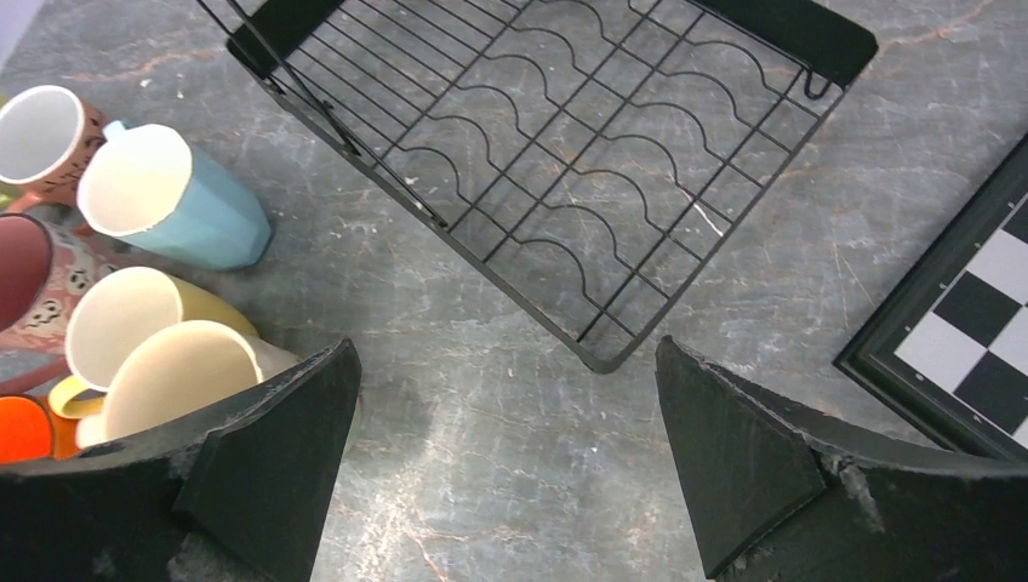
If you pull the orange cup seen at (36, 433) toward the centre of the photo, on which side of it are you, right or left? right
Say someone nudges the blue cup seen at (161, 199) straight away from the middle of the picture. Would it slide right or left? left
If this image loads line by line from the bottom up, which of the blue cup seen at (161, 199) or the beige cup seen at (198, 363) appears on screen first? the beige cup
